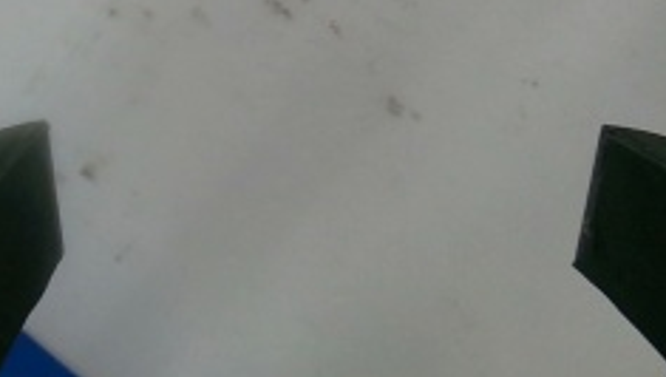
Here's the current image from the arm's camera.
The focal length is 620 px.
Tell me the distance between the camera and the spot at pixel [114, 369]. [mm] Format: JSON Answer: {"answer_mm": 288}
From the camera, how far is the spot at pixel [571, 94]? [mm] Format: JSON Answer: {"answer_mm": 278}
dist the spot at pixel [114, 369] to the spot at pixel [131, 236]? [mm] Format: JSON Answer: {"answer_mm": 64}
